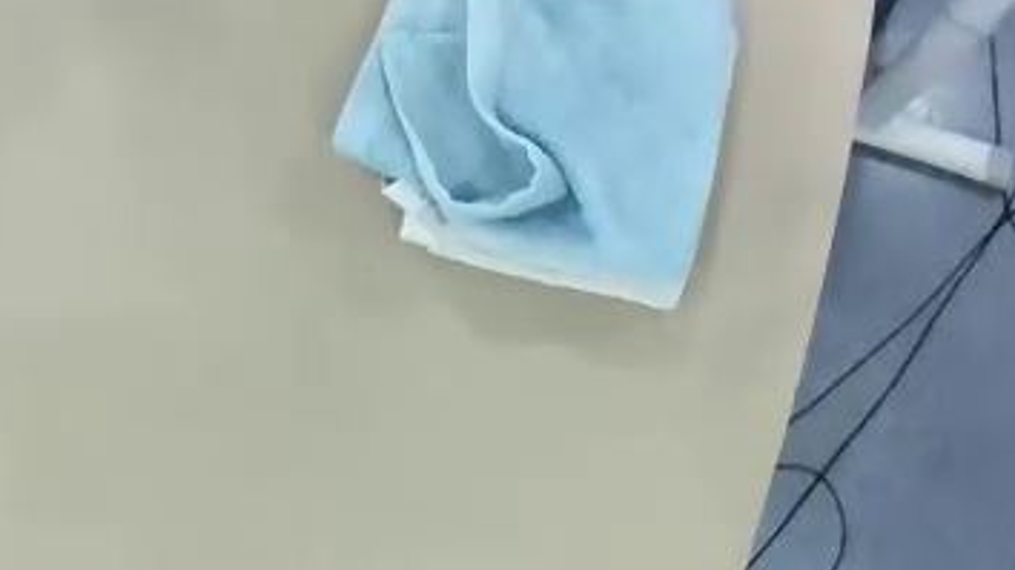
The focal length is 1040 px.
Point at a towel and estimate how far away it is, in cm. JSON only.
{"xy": [537, 98], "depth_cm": 52.7}
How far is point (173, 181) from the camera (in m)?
0.607
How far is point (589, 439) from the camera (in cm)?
56.8
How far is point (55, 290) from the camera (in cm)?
61.2
